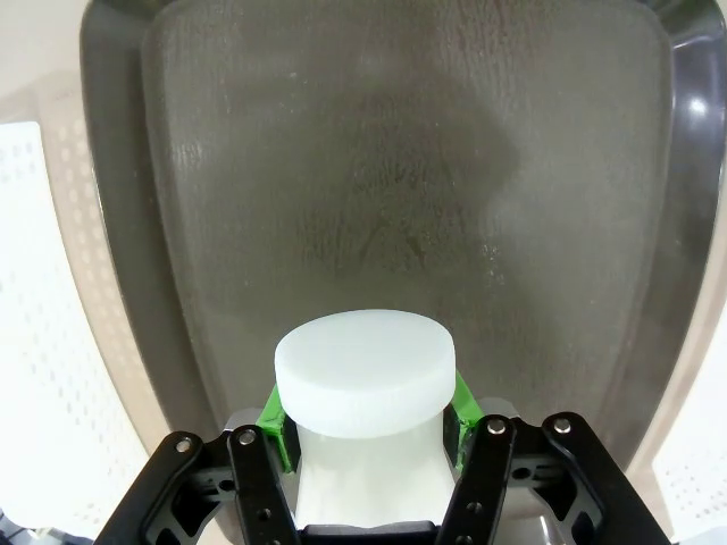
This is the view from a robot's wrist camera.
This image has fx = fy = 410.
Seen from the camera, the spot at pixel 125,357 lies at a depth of 0.22m.
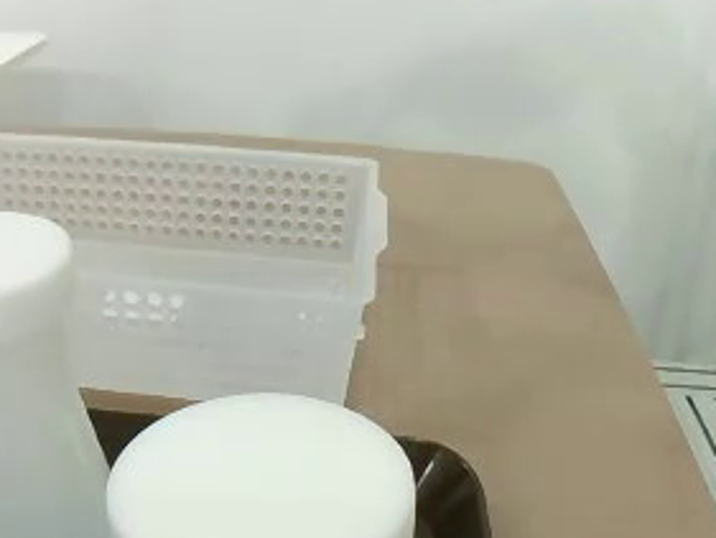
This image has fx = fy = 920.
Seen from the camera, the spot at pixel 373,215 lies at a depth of 0.54m.
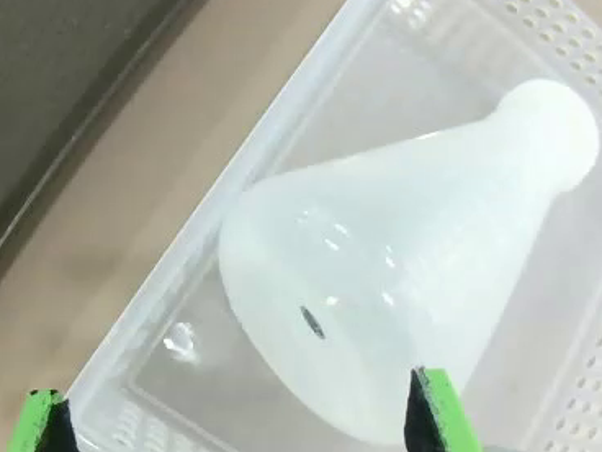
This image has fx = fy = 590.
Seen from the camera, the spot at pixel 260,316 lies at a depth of 0.19m.
